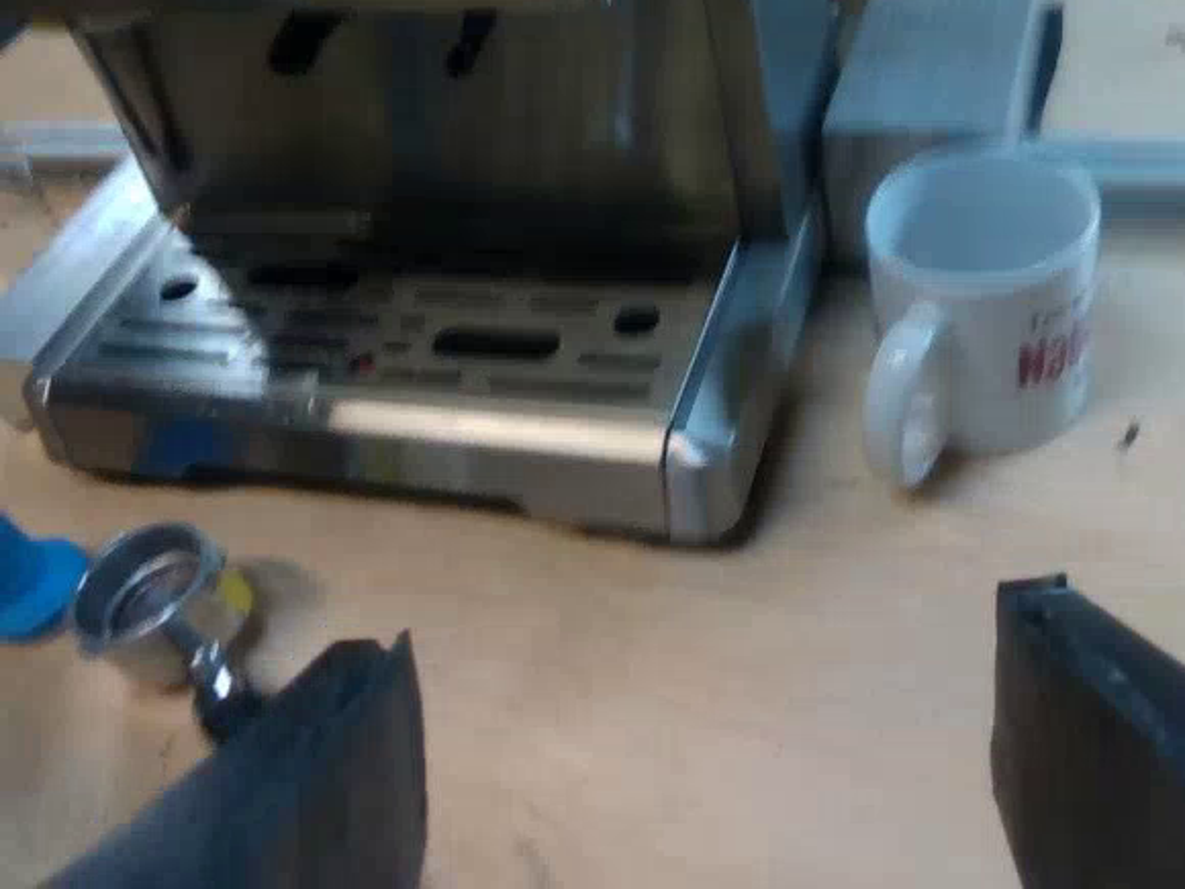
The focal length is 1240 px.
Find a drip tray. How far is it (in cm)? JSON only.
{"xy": [597, 403], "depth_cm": 47.2}
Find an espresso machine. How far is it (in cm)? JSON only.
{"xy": [460, 225], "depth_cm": 56.9}
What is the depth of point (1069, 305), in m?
0.444
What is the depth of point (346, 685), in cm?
10.1
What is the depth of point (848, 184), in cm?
55.2
